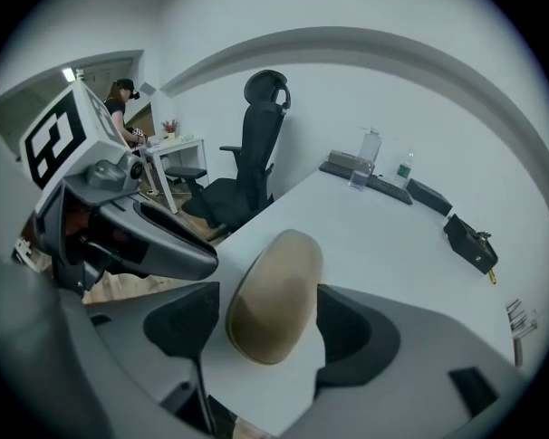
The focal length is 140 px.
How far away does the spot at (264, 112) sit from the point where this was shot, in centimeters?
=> 44.5
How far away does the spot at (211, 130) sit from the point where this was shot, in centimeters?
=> 114.8
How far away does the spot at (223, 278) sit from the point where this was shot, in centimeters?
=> 18.9
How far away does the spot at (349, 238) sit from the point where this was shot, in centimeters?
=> 27.6
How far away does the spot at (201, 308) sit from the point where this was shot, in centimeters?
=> 6.2
